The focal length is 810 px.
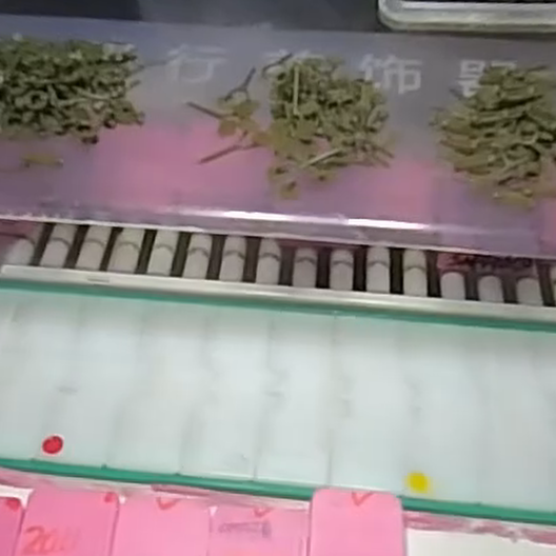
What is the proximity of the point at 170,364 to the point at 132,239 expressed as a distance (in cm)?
11.9

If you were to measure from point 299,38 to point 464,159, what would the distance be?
214 millimetres

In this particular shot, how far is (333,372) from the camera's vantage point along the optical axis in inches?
18.00

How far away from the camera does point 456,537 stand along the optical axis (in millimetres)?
412

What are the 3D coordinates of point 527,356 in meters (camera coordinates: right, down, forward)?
(0.141, 0.045, 0.467)

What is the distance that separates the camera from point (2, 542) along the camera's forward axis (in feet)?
1.230

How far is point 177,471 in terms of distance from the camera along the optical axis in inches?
16.30

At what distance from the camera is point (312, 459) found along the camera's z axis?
42.2 cm

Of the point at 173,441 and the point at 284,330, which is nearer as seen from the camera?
the point at 173,441

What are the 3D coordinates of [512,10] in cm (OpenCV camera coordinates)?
(14.0, -16.0, 49.0)

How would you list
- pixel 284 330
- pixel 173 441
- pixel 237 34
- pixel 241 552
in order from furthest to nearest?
pixel 237 34, pixel 284 330, pixel 173 441, pixel 241 552

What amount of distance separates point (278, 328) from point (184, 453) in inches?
3.81

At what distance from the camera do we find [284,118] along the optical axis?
44.0 centimetres

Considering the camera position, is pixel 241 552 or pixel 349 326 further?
pixel 349 326

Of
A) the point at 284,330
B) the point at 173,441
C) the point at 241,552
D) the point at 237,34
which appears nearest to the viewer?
the point at 241,552

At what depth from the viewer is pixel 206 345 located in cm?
46.4

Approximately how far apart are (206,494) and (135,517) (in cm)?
3.7

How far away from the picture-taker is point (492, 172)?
42.2cm

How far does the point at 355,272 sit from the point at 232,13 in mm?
212

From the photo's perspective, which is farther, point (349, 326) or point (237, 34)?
point (237, 34)

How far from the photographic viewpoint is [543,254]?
0.511m

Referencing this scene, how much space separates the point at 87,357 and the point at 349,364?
14.8 centimetres

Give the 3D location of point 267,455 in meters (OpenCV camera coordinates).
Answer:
(-0.005, 0.093, 0.422)
